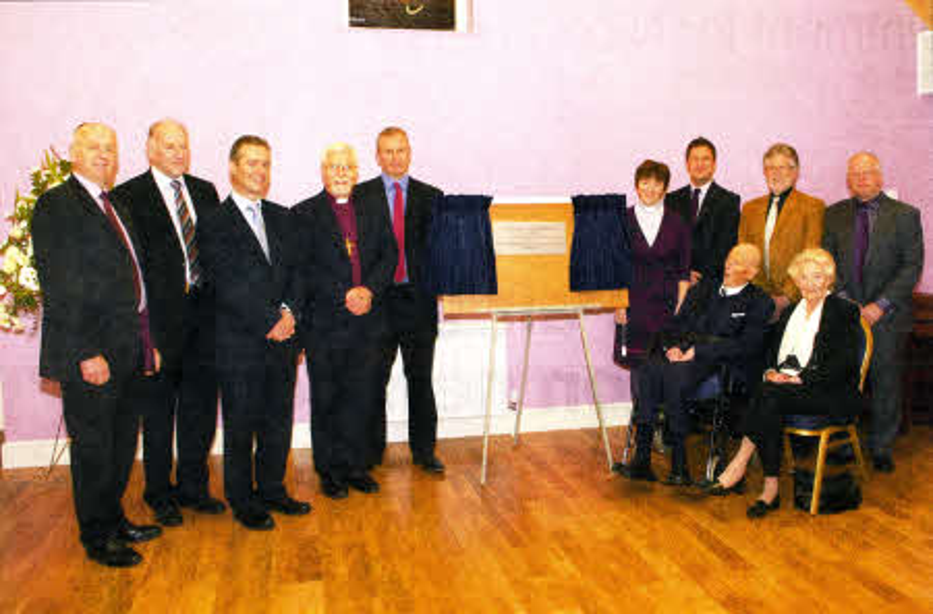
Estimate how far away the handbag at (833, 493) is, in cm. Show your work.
Edges: (793, 489), (862, 493)
True size ≈ 34.4 cm
Size in the image = √((862 − 793)² + (493 − 489)²) = 69 px
Focal length ≈ 730 px
Depth = focal length × true size / size in the image = 730 × 34.4 / 69 = 363.9 cm
